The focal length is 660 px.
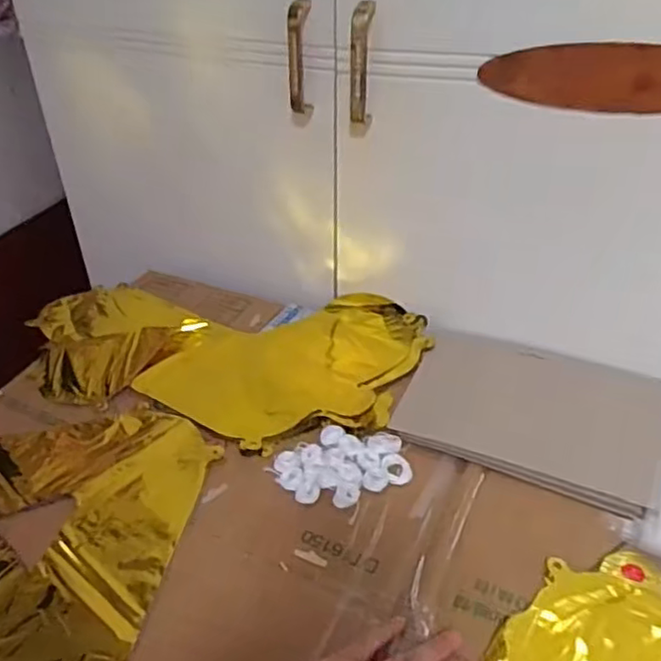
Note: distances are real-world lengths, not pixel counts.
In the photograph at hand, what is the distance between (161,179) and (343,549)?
27.33 inches

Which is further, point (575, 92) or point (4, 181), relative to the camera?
point (4, 181)

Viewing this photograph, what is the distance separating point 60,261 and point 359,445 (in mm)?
652

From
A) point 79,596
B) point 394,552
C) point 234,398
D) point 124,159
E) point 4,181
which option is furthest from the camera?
point 4,181

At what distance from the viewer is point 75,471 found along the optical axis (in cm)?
56.4

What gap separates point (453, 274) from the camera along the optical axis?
71.0 cm

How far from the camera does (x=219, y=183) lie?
3.428 ft

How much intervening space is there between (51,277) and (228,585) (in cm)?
70.3

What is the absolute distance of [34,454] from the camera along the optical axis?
589 millimetres

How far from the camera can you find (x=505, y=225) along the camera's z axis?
68.7cm

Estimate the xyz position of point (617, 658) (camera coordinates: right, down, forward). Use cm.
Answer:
(18.3, 21.5, 45.6)

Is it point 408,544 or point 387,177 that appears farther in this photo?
point 387,177

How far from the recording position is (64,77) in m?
0.885

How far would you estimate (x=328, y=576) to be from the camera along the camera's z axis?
0.496 metres

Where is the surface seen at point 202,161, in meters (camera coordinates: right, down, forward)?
(-0.202, -0.262, 1.017)

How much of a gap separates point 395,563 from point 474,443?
0.822 feet

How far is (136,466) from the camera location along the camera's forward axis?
579 mm

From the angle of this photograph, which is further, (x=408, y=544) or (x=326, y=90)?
(x=326, y=90)

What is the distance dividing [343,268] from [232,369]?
172 mm

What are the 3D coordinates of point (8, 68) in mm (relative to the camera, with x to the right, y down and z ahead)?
(-533, -434, 1041)

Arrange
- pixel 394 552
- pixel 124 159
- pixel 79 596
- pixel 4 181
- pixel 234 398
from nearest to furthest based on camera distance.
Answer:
pixel 79 596 → pixel 394 552 → pixel 234 398 → pixel 124 159 → pixel 4 181

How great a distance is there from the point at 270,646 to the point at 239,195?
756 mm

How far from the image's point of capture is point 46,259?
39.29 inches
